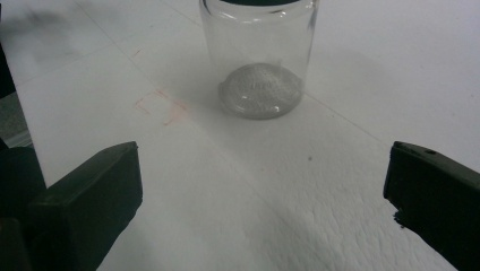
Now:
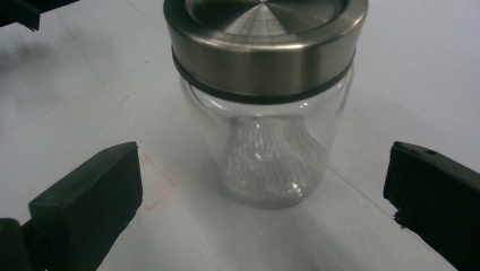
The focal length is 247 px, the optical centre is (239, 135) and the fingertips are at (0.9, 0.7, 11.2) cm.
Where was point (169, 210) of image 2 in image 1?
[181, 124]
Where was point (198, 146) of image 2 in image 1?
[204, 82]
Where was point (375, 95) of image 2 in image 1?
[343, 47]
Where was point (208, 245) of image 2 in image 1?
[215, 144]
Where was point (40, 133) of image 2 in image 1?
[61, 79]
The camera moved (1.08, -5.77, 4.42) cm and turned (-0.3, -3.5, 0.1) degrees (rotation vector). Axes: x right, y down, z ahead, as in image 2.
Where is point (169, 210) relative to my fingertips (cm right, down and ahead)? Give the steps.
Same point in image 1: (181, 124)
Lens distortion: small
Corrected for the turn = (181, 124) rotated by (0.3, 3.5, -0.1) degrees = (197, 123)
Parallax in y = 123 - 210 = -87 px
Pixels from centre = 123 - 135 = -12 px
Depth = (focal length * move down - pixels from centre * move ahead) / parallax = (247 * (-5.77) - (-12) * 4.42) / (-87) = (-1425.19 - (-53.04)) / (-87) = -1372.15 / (-87) = 15.8 cm
Right of the camera = (x - centre x) * depth / focal length = (169 - 239) * 15.8 / 247 = -4.5 cm
Down from the camera = (y - centre y) * depth / focal length = (210 - 135) * 15.8 / 247 = 4.8 cm
Offset = (right, down, depth) - fingertips = (-4.5, 4.8, 15.8) - (0.9, 0.7, 11.2) = (-5.4, 4.1, 4.6) cm
Would closing now pinch that exact spot? no
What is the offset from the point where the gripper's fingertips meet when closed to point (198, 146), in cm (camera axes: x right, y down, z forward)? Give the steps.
Same point in image 1: (204, 82)
Lens distortion: small
Corrected for the turn = (204, 82) rotated by (0.3, 3.5, -0.1) degrees = (219, 81)
Parallax in y = 81 - 146 = -65 px
Pixels from centre = 81 - 135 = -54 px
Depth = (focal length * move down - pixels from centre * move ahead) / parallax = (247 * (-5.77) - (-54) * 4.42) / (-65) = (-1425.19 - (-238.68)) / (-65) = -1186.51 / (-65) = 18.3 cm
Right of the camera = (x - centre x) * depth / focal length = (198 - 239) * 18.3 / 247 = -3.0 cm
Down from the camera = (y - centre y) * depth / focal length = (146 - 135) * 18.3 / 247 = 0.8 cm
Offset = (right, down, depth) - fingertips = (-3.0, 0.8, 18.3) - (0.9, 0.7, 11.2) = (-3.9, 0.1, 7.1) cm
Would closing now pinch that exact spot? no
